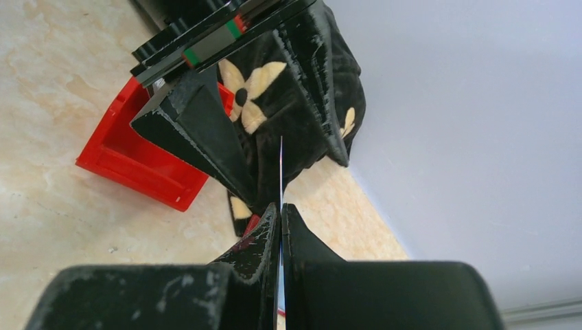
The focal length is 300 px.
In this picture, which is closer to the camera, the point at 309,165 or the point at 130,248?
the point at 130,248

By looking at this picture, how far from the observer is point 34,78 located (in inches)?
12.67

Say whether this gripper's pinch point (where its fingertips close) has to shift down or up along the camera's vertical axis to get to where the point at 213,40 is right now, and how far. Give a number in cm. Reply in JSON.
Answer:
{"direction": "up", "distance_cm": 7.5}

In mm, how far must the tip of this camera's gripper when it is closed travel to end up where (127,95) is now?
239

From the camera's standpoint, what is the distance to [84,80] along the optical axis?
361 mm

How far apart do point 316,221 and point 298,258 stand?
48.1 cm

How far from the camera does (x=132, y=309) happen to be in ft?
0.100

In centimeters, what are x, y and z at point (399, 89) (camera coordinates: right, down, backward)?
(23.7, -17.1, -65.0)

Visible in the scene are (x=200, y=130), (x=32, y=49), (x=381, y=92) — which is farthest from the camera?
(x=381, y=92)

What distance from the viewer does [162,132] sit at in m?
0.151

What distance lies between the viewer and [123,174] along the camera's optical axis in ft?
1.012

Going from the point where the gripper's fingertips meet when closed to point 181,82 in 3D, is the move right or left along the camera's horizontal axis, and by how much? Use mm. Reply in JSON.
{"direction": "left", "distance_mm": 59}

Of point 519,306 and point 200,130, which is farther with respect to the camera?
point 519,306

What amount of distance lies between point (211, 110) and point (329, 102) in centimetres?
8.1

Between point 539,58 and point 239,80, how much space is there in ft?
1.736

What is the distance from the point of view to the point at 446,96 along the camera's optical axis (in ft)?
2.012

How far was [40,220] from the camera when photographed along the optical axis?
0.877 feet

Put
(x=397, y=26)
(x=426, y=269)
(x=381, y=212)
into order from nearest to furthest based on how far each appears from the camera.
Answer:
(x=426, y=269), (x=397, y=26), (x=381, y=212)

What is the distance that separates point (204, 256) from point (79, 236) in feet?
0.438

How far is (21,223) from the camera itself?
25.8cm

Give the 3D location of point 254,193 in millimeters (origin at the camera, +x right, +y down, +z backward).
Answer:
(-24, 17, -193)

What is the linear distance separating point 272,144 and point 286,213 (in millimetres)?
303

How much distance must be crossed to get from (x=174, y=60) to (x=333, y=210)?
1.703 feet

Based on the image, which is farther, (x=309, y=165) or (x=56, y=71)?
(x=309, y=165)

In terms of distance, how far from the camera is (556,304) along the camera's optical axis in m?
0.652

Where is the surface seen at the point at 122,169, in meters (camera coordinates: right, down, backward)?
(-0.175, 0.003, -0.306)

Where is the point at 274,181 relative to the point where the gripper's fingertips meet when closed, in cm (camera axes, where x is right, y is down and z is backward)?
(-2.0, 0.1, -28.4)
